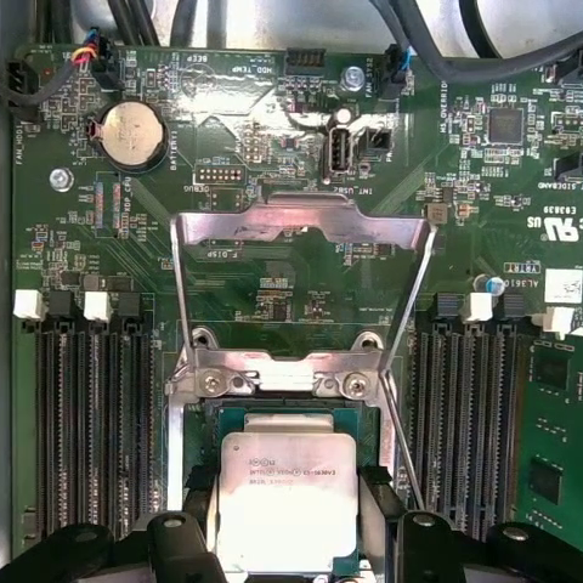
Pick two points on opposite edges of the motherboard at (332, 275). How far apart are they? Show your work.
True size ≈ 15.2 cm
Edges: (332, 54), (332, 526)
Size in the image = 526 - 54 = 472 px
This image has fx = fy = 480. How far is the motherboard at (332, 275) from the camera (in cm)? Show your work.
Distance from the camera = focal length · true size / size in the image = 480 · 15.2 / 472 = 15.5 cm
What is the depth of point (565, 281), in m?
0.16
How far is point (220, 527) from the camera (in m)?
0.15
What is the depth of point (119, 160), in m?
0.15
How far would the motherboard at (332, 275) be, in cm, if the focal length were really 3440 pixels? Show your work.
Distance from the camera = focal length · true size / size in the image = 3440 · 15.2 / 472 = 110.8 cm
